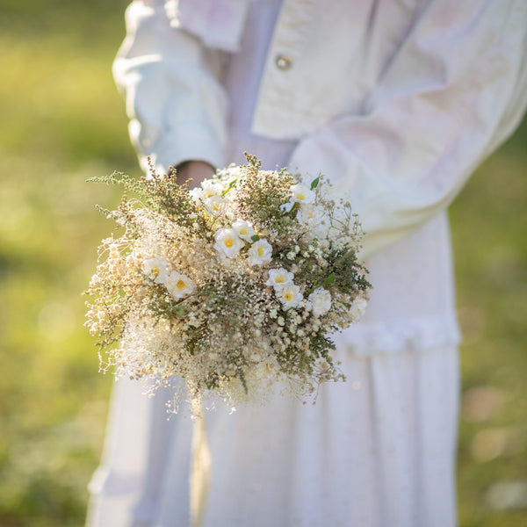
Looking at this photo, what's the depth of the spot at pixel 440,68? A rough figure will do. 111 centimetres.
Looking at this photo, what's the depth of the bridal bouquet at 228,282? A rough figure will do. 91 centimetres.
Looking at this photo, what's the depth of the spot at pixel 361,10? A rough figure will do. 116 centimetres.
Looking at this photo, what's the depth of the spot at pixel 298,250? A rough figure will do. 91 centimetres.
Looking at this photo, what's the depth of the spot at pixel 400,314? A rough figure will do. 121 centimetres.
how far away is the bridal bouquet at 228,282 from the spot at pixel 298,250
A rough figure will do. 7 centimetres.
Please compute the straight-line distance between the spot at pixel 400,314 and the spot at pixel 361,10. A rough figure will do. 36 centimetres.
